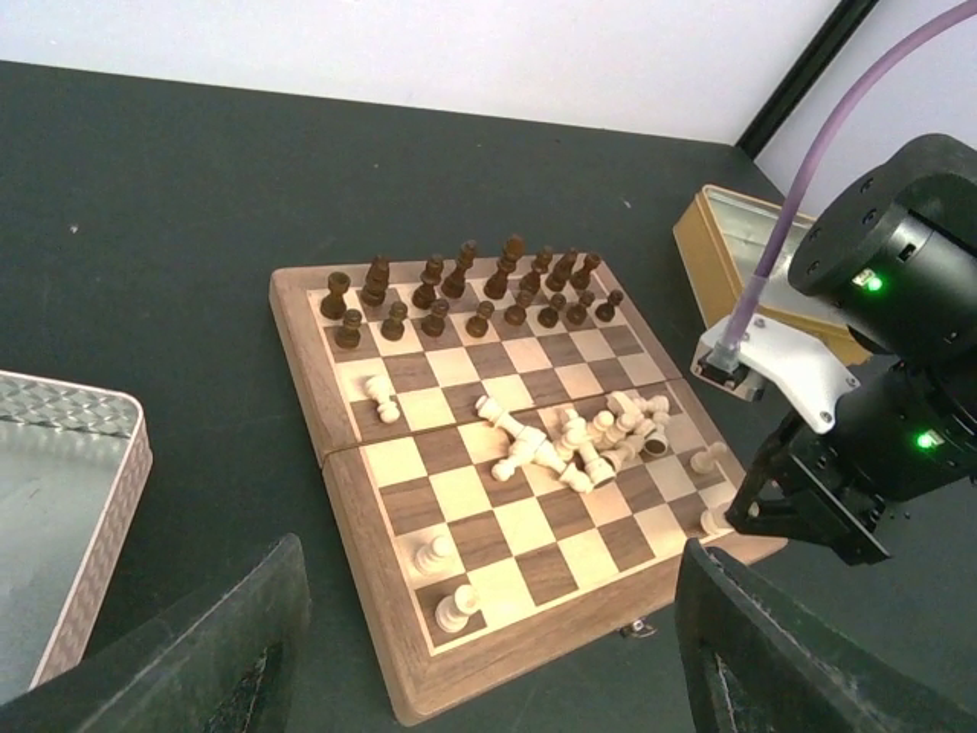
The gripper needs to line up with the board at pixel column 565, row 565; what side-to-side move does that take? right: 1.6 in
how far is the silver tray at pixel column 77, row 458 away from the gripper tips approximately 12.0 in
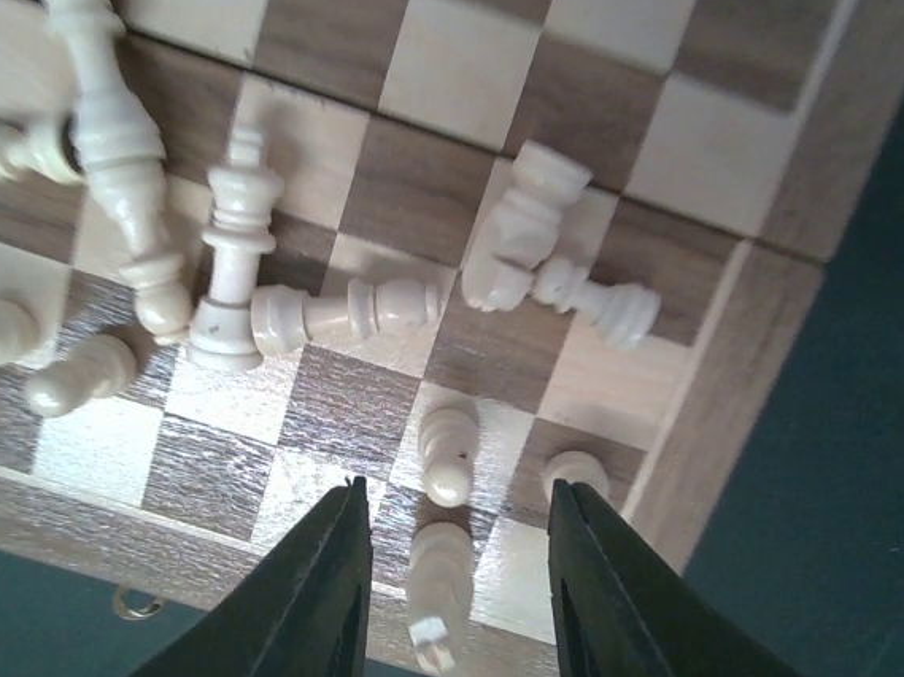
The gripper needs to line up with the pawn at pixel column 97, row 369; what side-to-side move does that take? left: 3.4 in
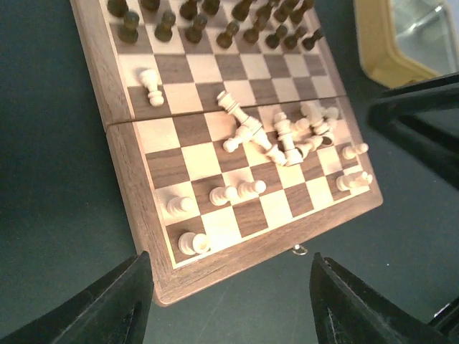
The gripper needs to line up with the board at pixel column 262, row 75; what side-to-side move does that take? right: 1.1 in
